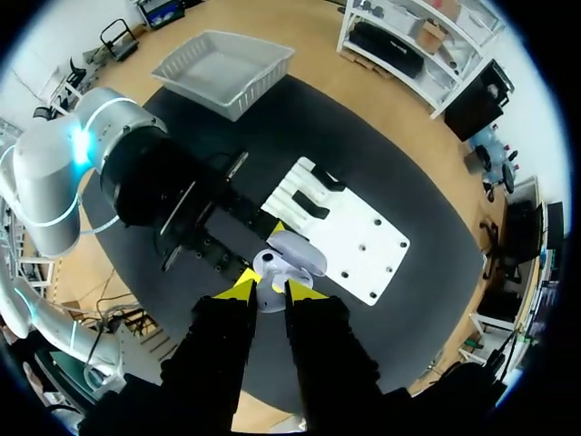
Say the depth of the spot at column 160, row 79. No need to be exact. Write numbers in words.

Three hundred thirty-six millimetres.

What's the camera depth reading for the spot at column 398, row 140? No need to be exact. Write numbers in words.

One thousand one hundred ninety-seven millimetres.

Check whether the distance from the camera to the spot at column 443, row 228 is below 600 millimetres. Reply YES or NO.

YES.

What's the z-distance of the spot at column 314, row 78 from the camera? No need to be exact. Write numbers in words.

One thousand two hundred eighty-six millimetres.

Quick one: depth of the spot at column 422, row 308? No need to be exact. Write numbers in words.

Three hundred twenty millimetres.

